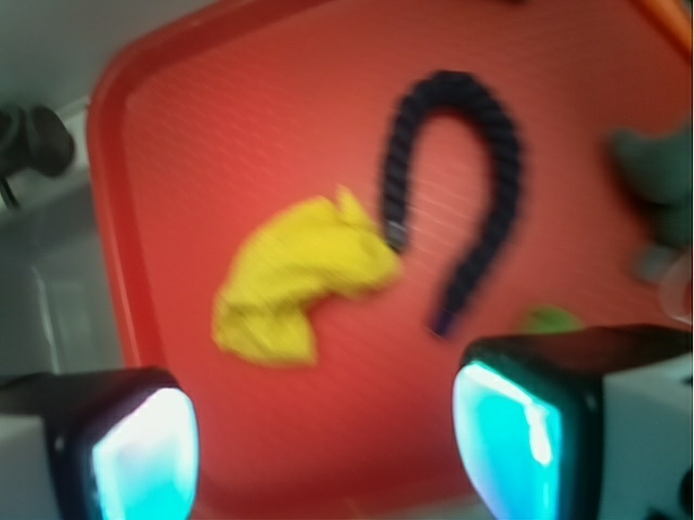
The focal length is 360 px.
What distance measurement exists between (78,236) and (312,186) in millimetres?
170

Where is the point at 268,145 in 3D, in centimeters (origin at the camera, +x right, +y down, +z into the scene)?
(-3.8, -7.4, 22.1)

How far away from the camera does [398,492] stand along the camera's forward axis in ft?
0.613

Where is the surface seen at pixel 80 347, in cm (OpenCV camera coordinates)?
(-16.9, 5.6, 23.3)

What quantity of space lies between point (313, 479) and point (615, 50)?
1.002 ft

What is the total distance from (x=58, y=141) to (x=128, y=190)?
6.9 cm

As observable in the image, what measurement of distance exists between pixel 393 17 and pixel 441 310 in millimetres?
182

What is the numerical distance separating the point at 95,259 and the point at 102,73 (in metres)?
0.136

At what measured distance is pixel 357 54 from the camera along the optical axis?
0.217m

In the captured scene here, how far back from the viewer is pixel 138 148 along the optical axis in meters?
0.235

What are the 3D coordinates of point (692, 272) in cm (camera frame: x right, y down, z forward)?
(19.4, 0.4, 17.0)

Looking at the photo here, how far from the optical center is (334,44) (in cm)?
22.0

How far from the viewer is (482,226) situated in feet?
0.624

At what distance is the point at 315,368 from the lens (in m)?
0.201

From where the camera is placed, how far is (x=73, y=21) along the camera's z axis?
20.6 cm

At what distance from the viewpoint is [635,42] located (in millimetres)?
189

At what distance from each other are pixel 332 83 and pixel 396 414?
197 mm

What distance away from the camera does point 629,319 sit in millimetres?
177
